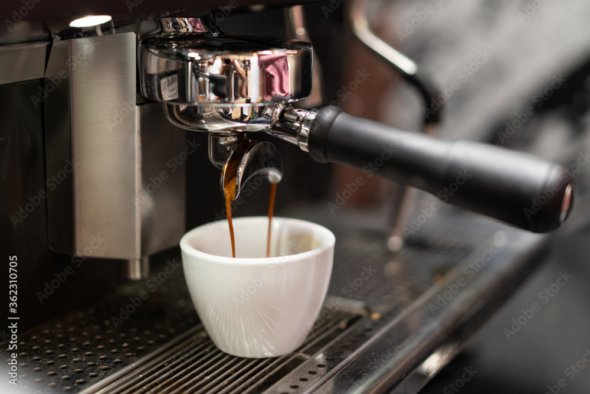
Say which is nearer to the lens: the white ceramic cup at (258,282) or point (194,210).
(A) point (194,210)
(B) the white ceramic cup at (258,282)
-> (B)
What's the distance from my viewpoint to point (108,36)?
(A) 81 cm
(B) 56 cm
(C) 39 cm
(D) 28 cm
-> (C)
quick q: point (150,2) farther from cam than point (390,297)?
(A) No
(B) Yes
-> (A)
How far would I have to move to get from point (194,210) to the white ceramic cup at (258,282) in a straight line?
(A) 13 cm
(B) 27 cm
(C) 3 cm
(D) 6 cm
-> (A)
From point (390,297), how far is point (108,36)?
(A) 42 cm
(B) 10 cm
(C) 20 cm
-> (C)
